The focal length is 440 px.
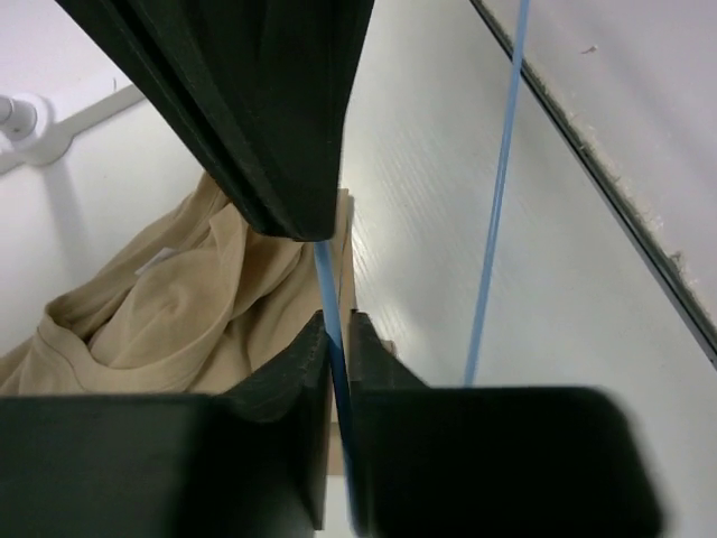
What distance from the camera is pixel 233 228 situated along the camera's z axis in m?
0.269

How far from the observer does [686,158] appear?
302 millimetres

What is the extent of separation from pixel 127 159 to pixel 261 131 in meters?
0.355

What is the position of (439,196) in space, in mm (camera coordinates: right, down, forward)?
(58, -55, 330)

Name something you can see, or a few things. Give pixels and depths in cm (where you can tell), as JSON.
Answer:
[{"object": "wire", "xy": [327, 280]}, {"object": "t-shirt", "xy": [168, 303], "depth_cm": 28.6}]

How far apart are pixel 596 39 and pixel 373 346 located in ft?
1.128

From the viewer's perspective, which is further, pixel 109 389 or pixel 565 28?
pixel 565 28

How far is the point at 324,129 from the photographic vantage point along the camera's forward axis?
0.321 ft

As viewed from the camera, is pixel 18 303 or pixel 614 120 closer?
pixel 614 120

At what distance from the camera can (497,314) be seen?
0.307 metres

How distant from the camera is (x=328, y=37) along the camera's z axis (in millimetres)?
96

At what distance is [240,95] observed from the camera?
81 mm

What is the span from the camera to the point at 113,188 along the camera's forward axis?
377 mm

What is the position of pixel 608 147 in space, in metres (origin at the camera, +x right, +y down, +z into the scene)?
(0.177, -0.088, 0.313)

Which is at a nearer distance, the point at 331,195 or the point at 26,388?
the point at 331,195

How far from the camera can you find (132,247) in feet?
1.094

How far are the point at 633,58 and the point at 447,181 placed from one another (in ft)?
0.537

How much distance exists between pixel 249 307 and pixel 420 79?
0.734ft
